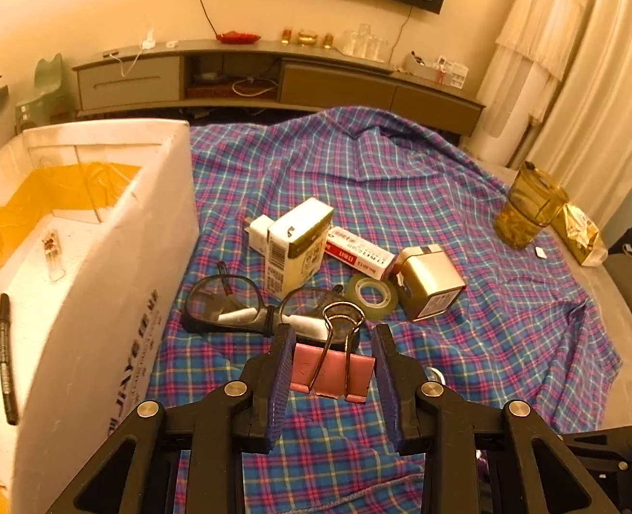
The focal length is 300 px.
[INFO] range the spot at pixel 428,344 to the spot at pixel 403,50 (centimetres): 182
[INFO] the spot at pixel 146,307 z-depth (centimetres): 16
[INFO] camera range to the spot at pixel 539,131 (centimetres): 139
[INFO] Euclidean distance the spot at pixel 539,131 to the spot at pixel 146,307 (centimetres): 215
